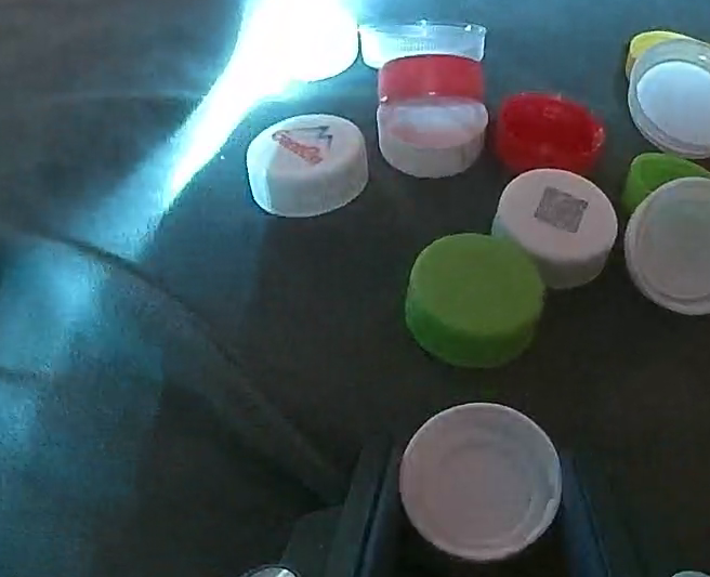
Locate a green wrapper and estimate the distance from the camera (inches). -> I don't see a green wrapper.
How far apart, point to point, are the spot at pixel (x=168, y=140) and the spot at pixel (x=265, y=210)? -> 1.9 in
